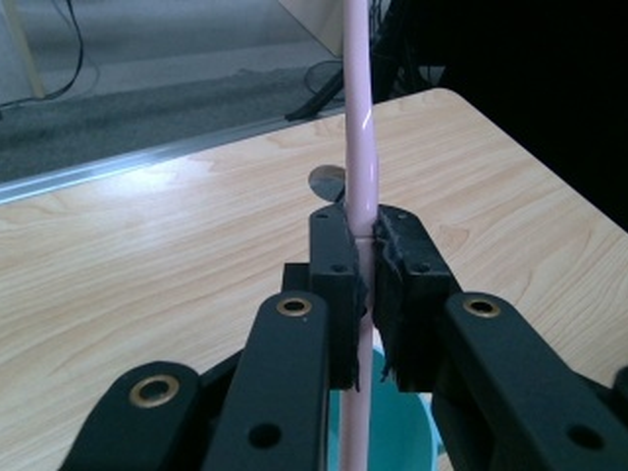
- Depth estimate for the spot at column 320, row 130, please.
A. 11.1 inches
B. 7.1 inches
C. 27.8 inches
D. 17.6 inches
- D.
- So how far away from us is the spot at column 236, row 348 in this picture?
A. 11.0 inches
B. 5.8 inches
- A.
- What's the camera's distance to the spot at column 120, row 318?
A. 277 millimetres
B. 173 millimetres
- A.
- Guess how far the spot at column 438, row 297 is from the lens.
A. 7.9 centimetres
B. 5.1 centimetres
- A.
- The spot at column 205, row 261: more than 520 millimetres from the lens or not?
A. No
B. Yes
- A.
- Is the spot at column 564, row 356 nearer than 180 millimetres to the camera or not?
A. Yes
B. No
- B.
